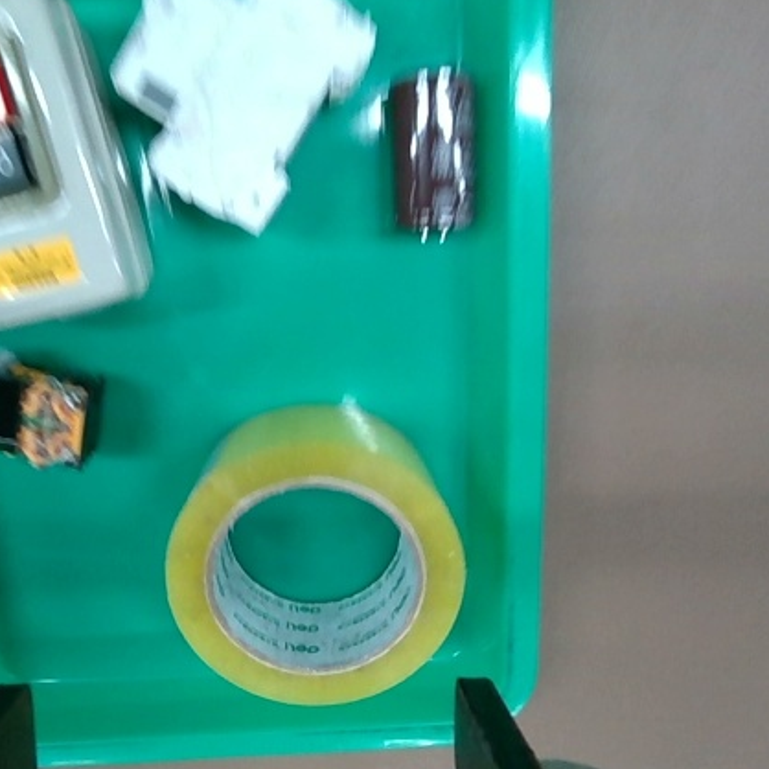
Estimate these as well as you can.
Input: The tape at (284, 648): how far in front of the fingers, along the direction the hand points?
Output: 11.8 cm.
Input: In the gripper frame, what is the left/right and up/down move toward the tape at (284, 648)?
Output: 0.7 cm right and 3.8 cm down.
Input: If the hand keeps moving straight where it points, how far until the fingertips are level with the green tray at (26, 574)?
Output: 15.2 cm.
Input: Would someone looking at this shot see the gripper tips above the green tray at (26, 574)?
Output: No.
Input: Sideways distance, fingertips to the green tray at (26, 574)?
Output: 10.9 cm left.
